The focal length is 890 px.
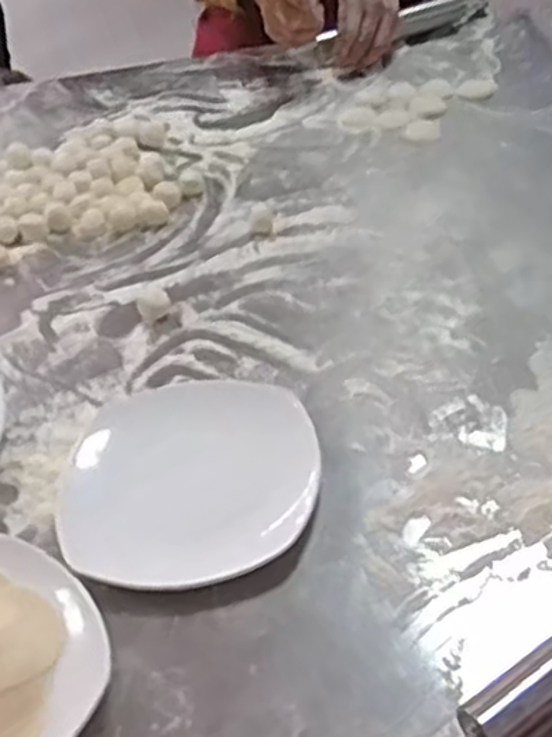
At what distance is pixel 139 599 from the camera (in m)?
0.582

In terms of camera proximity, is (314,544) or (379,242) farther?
(379,242)

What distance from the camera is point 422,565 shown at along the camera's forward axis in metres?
0.575

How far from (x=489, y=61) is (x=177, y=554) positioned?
2.580 ft

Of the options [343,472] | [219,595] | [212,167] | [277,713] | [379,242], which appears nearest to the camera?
[277,713]

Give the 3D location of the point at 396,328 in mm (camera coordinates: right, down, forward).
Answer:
(104, -34, 752)

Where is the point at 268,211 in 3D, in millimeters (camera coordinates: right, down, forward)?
(-5, -156, 890)

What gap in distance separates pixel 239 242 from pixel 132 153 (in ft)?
0.665

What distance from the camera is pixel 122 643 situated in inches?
22.22

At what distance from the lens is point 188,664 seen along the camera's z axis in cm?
55.1

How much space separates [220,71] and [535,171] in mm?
445

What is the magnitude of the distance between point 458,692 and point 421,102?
718mm

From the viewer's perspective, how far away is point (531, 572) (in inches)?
22.13

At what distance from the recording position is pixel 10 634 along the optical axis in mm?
558

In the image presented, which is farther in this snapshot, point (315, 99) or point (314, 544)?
point (315, 99)

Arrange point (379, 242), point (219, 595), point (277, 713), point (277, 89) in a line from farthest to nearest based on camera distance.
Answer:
point (277, 89)
point (379, 242)
point (219, 595)
point (277, 713)

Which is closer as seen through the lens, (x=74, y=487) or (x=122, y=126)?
(x=74, y=487)

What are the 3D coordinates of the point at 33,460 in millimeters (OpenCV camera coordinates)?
(-180, 70, 689)

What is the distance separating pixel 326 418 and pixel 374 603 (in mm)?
168

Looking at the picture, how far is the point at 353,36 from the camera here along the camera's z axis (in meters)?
1.079

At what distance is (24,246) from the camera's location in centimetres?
89.4

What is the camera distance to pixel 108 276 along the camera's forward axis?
853 millimetres

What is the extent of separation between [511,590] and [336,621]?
0.114m
